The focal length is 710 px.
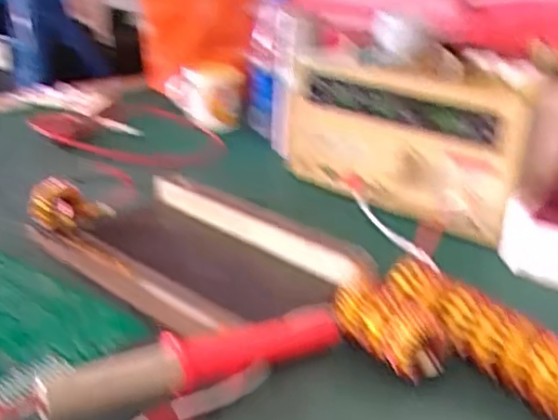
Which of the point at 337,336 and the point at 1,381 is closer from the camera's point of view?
the point at 1,381

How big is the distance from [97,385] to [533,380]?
1.005 ft

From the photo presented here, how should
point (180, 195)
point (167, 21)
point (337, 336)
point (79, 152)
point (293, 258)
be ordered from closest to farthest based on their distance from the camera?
1. point (337, 336)
2. point (293, 258)
3. point (180, 195)
4. point (79, 152)
5. point (167, 21)

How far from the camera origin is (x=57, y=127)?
3.388ft

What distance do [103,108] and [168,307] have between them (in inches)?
22.91

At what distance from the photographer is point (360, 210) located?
84.0cm

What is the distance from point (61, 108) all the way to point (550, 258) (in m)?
0.771

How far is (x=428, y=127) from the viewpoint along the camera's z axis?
792 mm

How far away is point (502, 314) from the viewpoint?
543 millimetres

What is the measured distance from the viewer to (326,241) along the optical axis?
2.285ft

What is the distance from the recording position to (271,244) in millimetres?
727

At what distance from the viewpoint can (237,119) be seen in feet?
3.621

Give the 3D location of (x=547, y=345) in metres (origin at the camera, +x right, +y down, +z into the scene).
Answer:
(0.193, 0.097, 0.508)

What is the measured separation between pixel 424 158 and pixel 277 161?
0.267 metres

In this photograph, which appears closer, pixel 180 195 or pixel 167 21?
pixel 180 195

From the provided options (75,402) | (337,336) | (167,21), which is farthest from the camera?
(167,21)

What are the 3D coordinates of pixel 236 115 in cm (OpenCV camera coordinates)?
(-6.6, -14.6, 109.6)

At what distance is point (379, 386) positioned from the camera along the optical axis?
1.751 ft

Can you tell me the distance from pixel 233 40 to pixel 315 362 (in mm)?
712

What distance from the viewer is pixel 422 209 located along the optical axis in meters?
0.807

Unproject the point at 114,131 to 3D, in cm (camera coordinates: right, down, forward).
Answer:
(-24.8, -11.8, 106.5)

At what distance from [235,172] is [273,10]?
0.237m

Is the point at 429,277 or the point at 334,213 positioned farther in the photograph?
the point at 334,213
